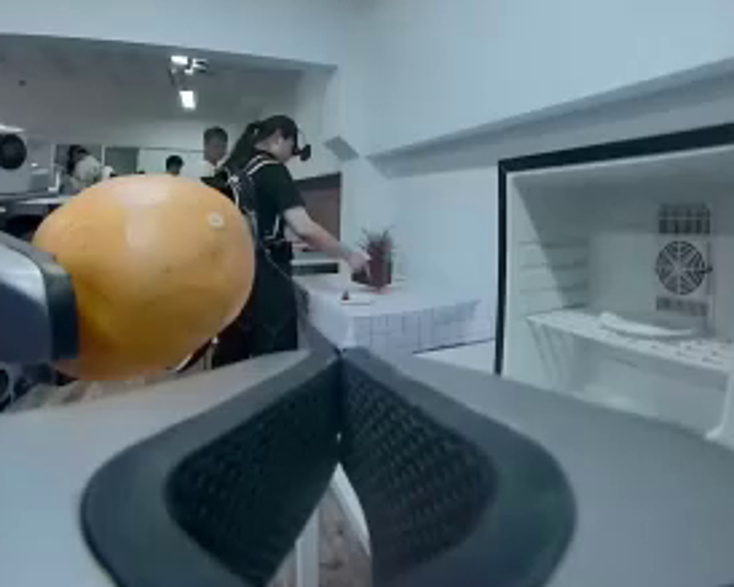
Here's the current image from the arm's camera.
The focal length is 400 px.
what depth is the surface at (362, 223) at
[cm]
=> Looks like 273.3 cm.
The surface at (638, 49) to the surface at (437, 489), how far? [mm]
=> I'd say 1345 mm.
